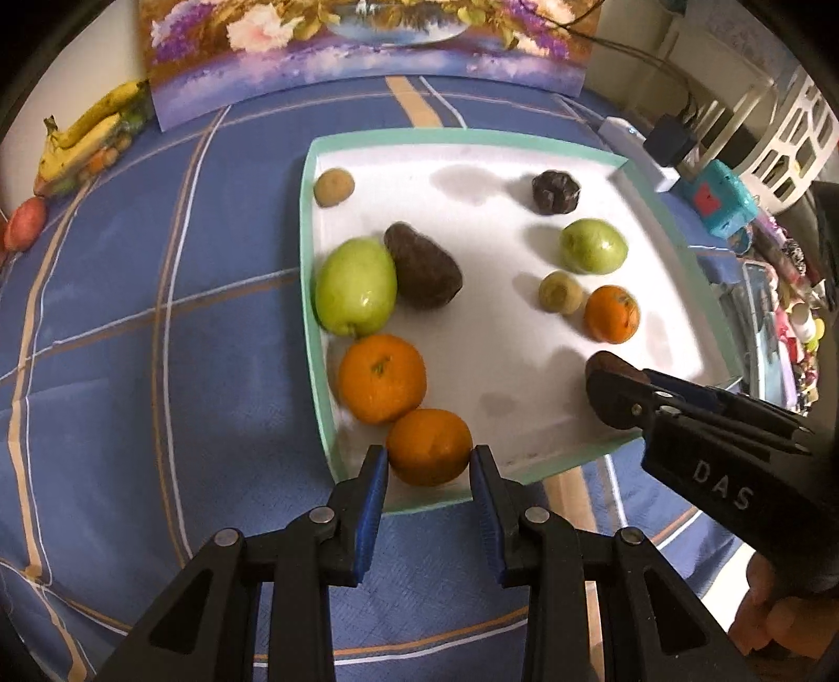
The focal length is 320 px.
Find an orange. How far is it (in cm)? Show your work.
Position in the image: (383, 370)
Endpoints: (338, 386), (425, 369)
Apparent size = √((425 − 338)² + (386 − 369)²) = 89 px
Physical size ≈ 3.7 cm
Distance = focal length × physical size ÷ apparent size = 320 × 3.7 ÷ 89 = 13.3 cm
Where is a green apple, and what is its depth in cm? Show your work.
Position in the image: (356, 280)
Endpoints: (315, 284), (396, 289)
Apparent size = √((396 − 315)² + (289 − 284)²) = 81 px
Physical size ≈ 3.6 cm
Distance = focal length × physical size ÷ apparent size = 320 × 3.6 ÷ 81 = 14.2 cm
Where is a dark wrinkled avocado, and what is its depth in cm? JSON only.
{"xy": [429, 278], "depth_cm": 14.8}
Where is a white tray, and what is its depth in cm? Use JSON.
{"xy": [505, 363], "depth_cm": 16.6}
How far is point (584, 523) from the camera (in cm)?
14.5
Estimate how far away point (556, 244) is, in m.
0.20
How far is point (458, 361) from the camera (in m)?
0.16
